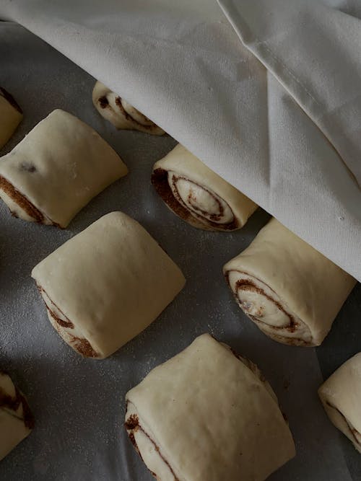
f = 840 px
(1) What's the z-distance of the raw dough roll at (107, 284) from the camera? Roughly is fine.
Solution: Estimated at 313 millimetres.
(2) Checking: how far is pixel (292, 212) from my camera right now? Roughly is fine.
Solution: It's 299 millimetres away.
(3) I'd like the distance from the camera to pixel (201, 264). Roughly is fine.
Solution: Close to 341 millimetres.
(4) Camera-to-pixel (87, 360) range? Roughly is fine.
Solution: I'd estimate 324 millimetres.
